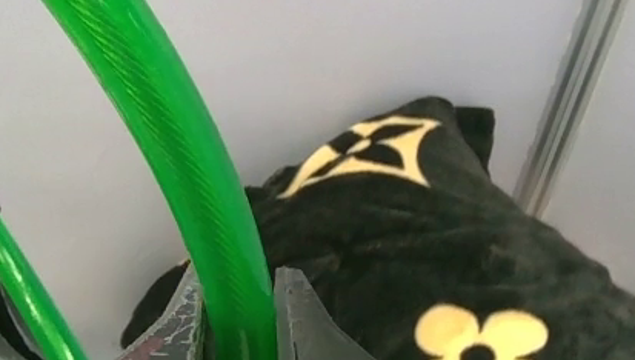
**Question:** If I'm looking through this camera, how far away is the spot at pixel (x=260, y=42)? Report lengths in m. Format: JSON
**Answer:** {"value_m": 0.602}

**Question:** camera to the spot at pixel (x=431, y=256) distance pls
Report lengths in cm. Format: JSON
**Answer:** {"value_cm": 54.8}

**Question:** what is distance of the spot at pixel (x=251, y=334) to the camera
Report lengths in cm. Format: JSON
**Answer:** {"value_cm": 11.1}

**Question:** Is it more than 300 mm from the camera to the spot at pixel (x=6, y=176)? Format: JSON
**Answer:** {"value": true}

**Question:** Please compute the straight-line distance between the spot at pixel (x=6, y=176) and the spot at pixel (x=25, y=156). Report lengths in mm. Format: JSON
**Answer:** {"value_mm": 25}

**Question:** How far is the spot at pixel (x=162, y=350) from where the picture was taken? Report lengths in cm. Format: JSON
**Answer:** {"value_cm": 9.4}

